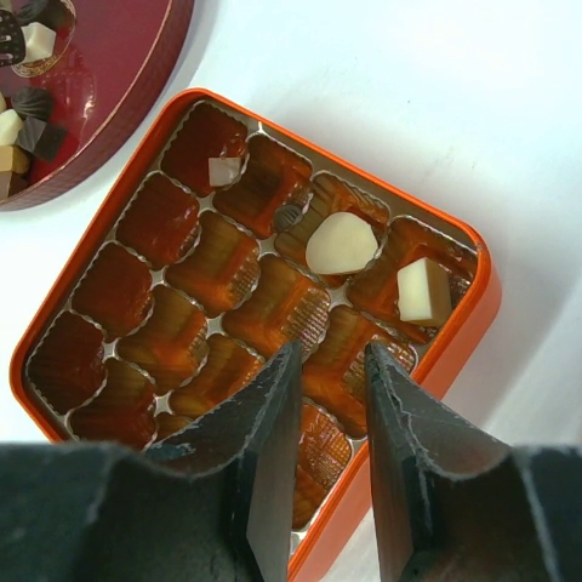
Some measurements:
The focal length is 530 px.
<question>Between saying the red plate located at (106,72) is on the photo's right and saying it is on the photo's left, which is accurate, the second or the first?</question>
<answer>the second</answer>
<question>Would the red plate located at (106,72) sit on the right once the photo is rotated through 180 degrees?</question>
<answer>yes</answer>
